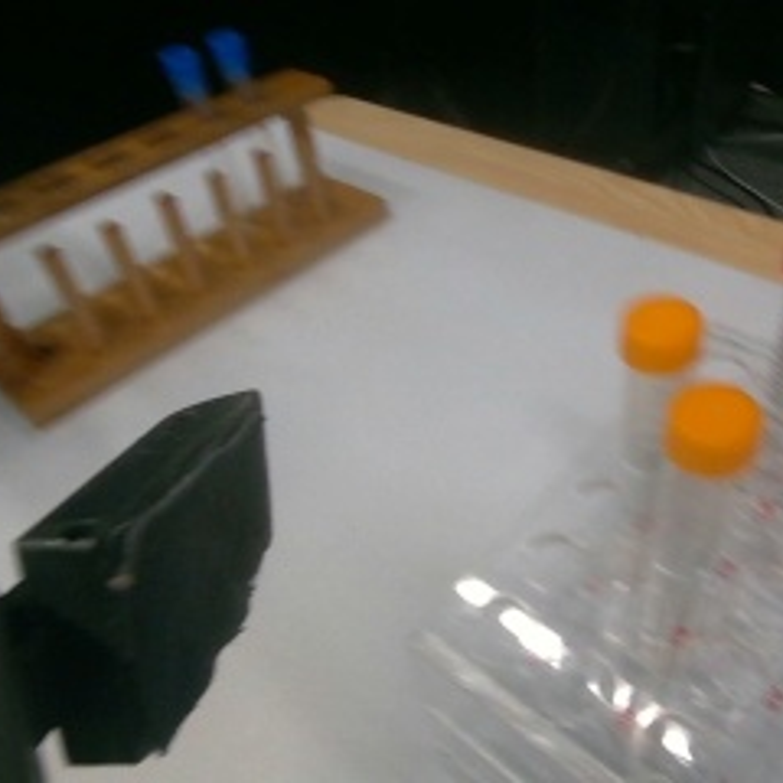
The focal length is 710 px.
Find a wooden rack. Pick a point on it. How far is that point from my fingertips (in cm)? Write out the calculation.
Where the fingertips would meet: pixel (541, 432), depth ≈ 11.2 cm
Wooden rack: pixel (57, 360), depth ≈ 35.6 cm
Forward = object depth - fingertip depth = 35.6 - 11.2 = 24.4 cm
Right of the fingertips ≈ -22.4 cm
Down from the fingertips ≈ -2.2 cm
Straight-line distance = √(forward² + right² + down²) = √(24.4² + (-22.4)² + (-2.2)²) = 33.2 cm
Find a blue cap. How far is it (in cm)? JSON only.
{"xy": [181, 60], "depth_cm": 35.3}
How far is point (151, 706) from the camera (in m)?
0.06
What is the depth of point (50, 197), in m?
0.34
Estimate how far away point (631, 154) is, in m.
1.64
